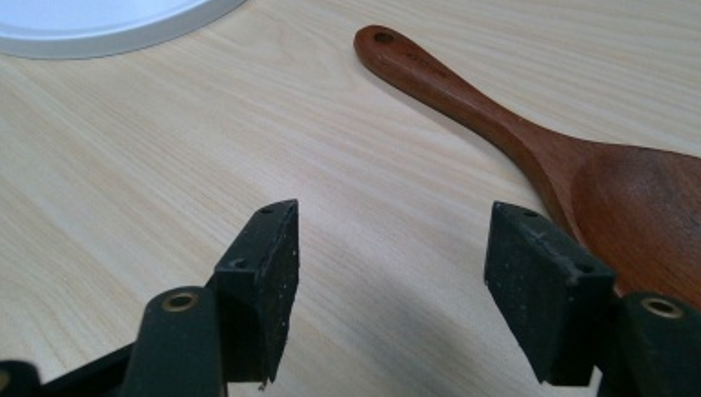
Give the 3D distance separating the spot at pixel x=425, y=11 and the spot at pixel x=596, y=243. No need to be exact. 16 cm
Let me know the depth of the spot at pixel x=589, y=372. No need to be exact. 7 cm
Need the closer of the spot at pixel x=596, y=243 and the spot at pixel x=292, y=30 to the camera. the spot at pixel x=596, y=243
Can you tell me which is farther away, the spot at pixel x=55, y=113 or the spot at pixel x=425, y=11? the spot at pixel x=425, y=11
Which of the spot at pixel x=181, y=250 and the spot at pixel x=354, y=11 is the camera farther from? the spot at pixel x=354, y=11
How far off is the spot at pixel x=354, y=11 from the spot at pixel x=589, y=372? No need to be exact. 22 cm
